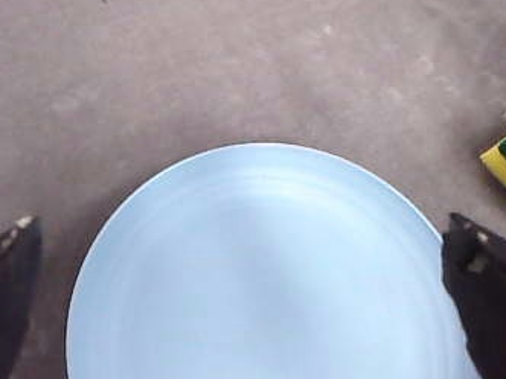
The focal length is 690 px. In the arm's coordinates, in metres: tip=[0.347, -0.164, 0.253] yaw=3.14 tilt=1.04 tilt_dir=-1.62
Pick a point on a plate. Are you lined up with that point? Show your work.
Plate: at (264, 318)
Spot straight below the gripper: below the image
Error right in the image ≈ 0.030 m
Error up in the image ≈ 0.075 m
Image right, in the arm's axes = (cos(yaw), sin(yaw)) = (cos(3.14), sin(3.14)) = (-1.000, 0.002)
Image up, in the arm's axes = (-sin(yaw), cos(yaw)) = (-0.002, -1.000)
Move = error right × image right + error up × image up = 0.030 × (-1.000, 0.002) + 0.075 × (-0.002, -1.000) = (-0.030, -0.075) m
Goal = tip + move = (0.347, -0.164) + (-0.030, -0.075) = (0.317, -0.239) m
Distance to move = √((-0.030)² + (-0.075)²) = 0.081 m
Lined up (within 0.02 m)? 0.081 ≥ 0.02, so no
